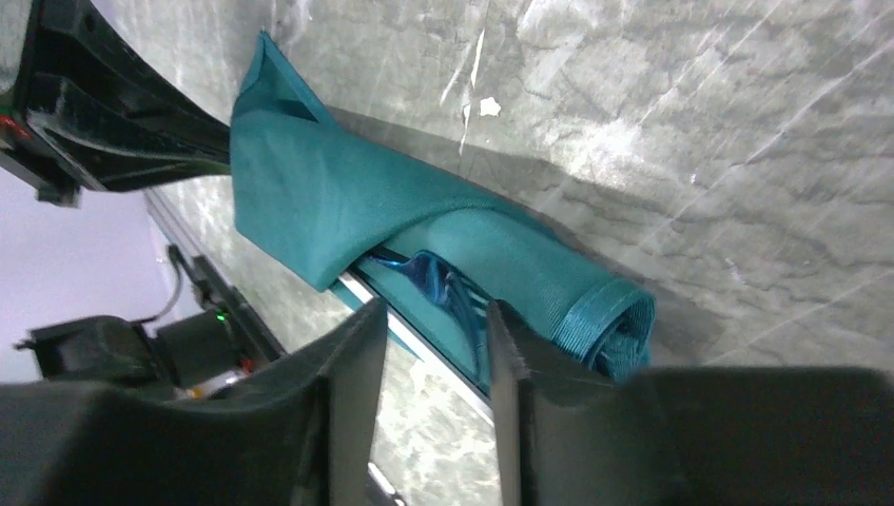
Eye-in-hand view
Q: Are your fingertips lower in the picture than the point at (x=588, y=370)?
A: No
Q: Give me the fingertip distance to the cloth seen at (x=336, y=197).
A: About 65 mm
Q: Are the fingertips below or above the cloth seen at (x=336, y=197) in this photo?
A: Below
